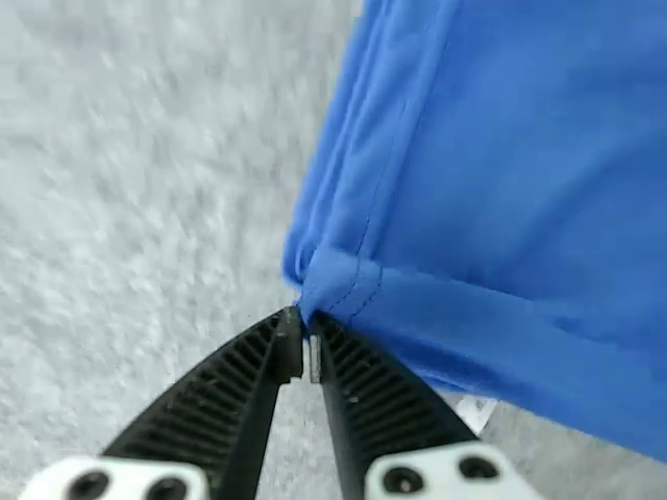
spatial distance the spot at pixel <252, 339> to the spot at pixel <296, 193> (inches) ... 2.0
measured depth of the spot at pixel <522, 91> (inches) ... 5.0
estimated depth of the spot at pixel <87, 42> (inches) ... 5.1
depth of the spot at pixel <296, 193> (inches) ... 5.8
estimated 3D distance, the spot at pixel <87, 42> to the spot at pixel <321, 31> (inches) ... 2.5
